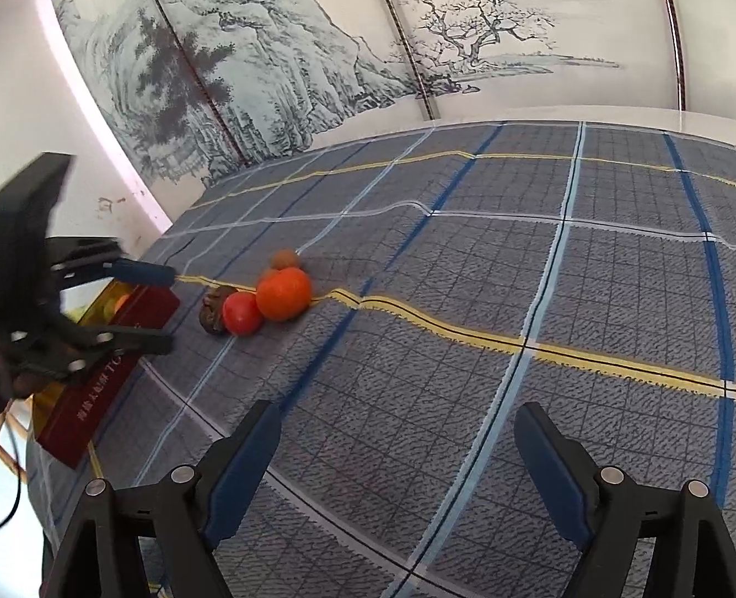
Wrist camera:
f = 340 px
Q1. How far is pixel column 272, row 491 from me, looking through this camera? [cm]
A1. Roughly 14 cm

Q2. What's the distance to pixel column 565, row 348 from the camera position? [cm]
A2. Roughly 13 cm

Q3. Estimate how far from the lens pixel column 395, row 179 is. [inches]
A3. Roughly 13 in

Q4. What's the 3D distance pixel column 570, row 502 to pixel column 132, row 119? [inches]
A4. Roughly 48 in

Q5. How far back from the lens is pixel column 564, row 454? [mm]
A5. Roughly 70 mm

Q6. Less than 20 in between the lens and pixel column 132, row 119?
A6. No

